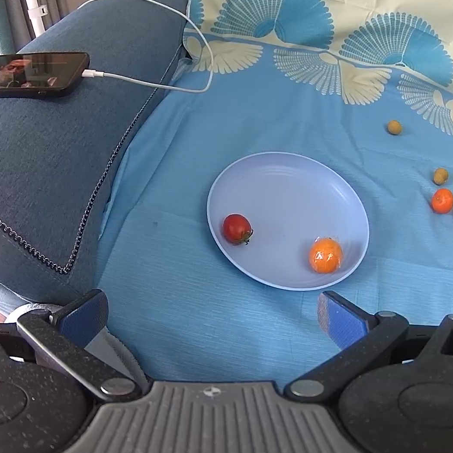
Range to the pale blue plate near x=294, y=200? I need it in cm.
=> Approximately 39.7 centimetres
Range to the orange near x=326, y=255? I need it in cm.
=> Approximately 32.0 centimetres
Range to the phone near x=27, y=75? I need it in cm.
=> Approximately 27.6 centimetres
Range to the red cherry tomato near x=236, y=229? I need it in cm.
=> Approximately 34.5 centimetres
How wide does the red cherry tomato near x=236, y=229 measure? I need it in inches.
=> Approximately 1.3 inches
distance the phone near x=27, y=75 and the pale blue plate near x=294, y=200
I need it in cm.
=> Approximately 34.6 centimetres
